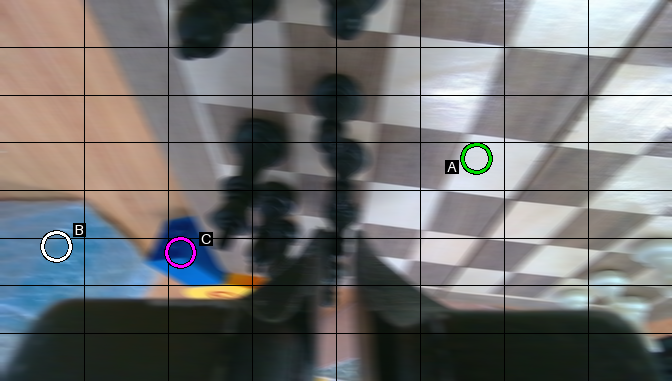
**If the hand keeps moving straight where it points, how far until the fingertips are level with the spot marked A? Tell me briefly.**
Looks like 0.006 m.

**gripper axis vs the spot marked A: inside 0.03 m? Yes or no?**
No.

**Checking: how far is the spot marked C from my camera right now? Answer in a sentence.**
The depth is 0.206 m.

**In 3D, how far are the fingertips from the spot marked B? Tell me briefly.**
My estimate: 0.181 m.

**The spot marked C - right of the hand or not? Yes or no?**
No.

